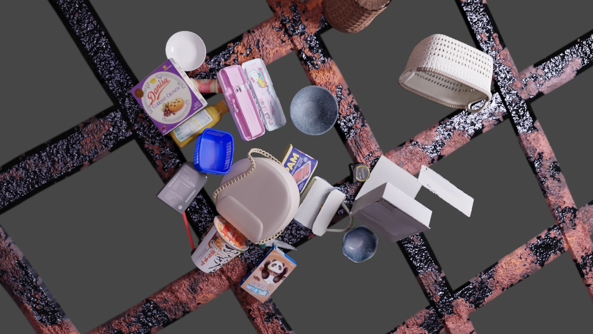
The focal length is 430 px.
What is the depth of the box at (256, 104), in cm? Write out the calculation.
Edge pixels: (232, 65), (260, 136)
Physical span ≈ 20.9 cm
Apparent span = √((260 − 232)² + (136 − 65)²) = 76 px
Depth = focal length × physical span / apparent span = 430 × 20.9 / 76 = 118.2 cm
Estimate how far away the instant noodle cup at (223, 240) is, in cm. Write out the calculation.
Edge pixels: (234, 227), (199, 269)
Physical span ≈ 14.9 cm
Apparent span = √((234 − 199)² + (269 − 227)²) = 55 px
Depth = focal length × physical span / apparent span = 430 × 14.9 / 55 = 116.5 cm
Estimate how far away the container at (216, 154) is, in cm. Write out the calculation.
Edge pixels: (213, 128), (213, 174)
Physical span ≈ 12.1 cm
Apparent span = 174 − 128 = 46 px
Depth = focal length × physical span / apparent span = 430 × 12.1 / 46 = 113.1 cm
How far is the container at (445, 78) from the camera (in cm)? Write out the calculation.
Edge pixels: (406, 62), (492, 96)
Physical span ≈ 25.7 cm
Apparent span = √((492 − 406)² + (96 − 62)²) = 92 px
Depth = focal length × physical span / apparent span = 430 × 25.7 / 92 = 120.1 cm
